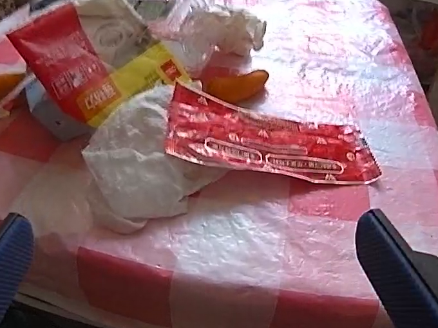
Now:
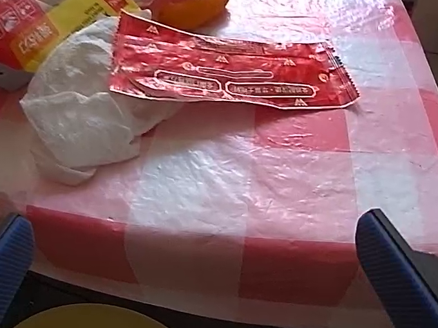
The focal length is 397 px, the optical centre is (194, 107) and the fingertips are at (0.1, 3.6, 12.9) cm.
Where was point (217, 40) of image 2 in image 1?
[258, 115]
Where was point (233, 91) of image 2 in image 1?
[272, 163]
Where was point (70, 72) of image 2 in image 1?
[130, 132]
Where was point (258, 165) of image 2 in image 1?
[291, 229]
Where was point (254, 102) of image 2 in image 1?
[290, 174]
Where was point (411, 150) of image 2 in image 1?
[424, 223]
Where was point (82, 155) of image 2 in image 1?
[136, 207]
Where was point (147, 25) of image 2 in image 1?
[198, 96]
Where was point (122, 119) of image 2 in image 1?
[174, 179]
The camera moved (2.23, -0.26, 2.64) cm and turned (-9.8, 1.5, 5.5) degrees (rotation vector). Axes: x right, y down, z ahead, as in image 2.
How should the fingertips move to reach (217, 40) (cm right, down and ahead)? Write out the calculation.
Match in image 1: (258, 115)
Lens distortion: small
Without the rotation = (258, 115) rotated by (9.8, -1.5, -5.5) degrees = (245, 41)
Shift in x = 245 - 217 = 28 px
Pixels from centre = 245 - 194 = 51 px
Depth = (focal length * move right - pixels from centre * move ahead) / shift = (397 * 2.23 - 51 * 2.64) / 28 = (885.31 - 134.64) / 28 = 750.67 / 28 = 26.8 cm
Right of the camera = (x - centre x) * depth / focal length = (217 - 194) * 26.8 / 397 = 1.6 cm
Down from the camera = (y - centre y) * depth / focal length = (40 - 107) * 26.8 / 397 = -4.5 cm
From the fingertips = (right, down, depth) - fingertips = (1.6, -4.5, 26.8) - (0.1, 3.6, 12.9) = (1.5, -8.1, 13.9) cm
Is that point where the fingertips would close? no
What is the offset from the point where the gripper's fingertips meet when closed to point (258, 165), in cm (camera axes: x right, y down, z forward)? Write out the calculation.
Match in image 1: (291, 229)
Lens distortion: too large to triangulate
Depth by eye ~ 20.1 cm
Right of the camera = (x - centre x) * depth / focal length = (258 - 194) * 20.1 / 397 = 3.2 cm
Down from the camera = (y - centre y) * depth / focal length = (165 - 107) * 20.1 / 397 = 2.9 cm
From the fingertips = (right, down, depth) - fingertips = (3.2, 2.9, 20.1) - (0.1, 3.6, 12.9) = (3.1, -0.7, 7.2) cm
Is that point where the fingertips would close? no
